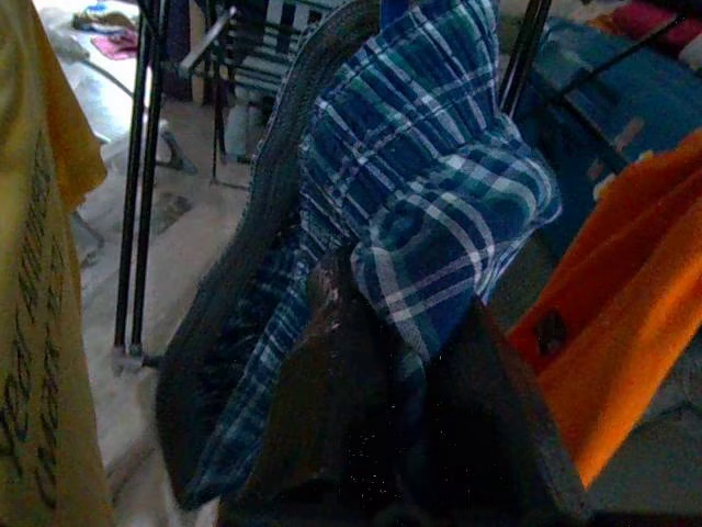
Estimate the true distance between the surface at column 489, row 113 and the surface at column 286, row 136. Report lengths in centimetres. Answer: about 4.8 centimetres
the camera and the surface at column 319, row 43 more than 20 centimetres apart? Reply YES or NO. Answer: NO
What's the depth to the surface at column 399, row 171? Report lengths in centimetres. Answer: about 8.2 centimetres
